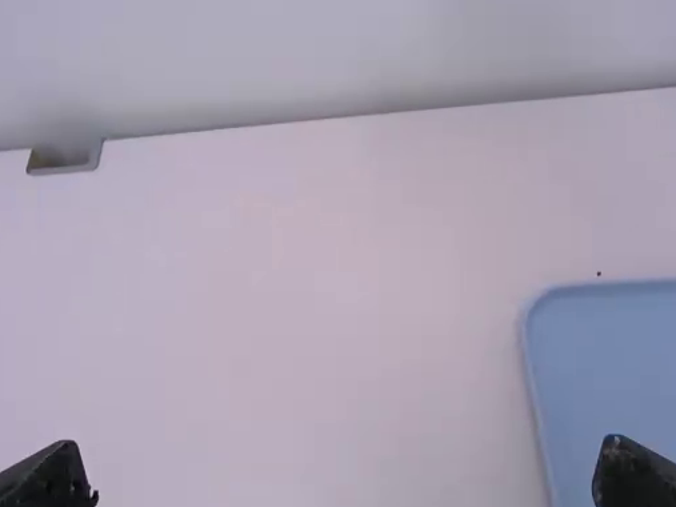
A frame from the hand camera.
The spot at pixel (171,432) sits 327 millimetres from the camera.
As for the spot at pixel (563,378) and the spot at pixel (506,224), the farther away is the spot at pixel (506,224).
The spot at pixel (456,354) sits 337 millimetres from the camera.
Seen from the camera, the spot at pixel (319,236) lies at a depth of 390 millimetres.
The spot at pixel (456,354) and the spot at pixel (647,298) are 133 millimetres apart.
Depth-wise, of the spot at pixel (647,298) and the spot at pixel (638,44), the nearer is the spot at pixel (647,298).
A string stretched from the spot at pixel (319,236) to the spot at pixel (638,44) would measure 299 millimetres.
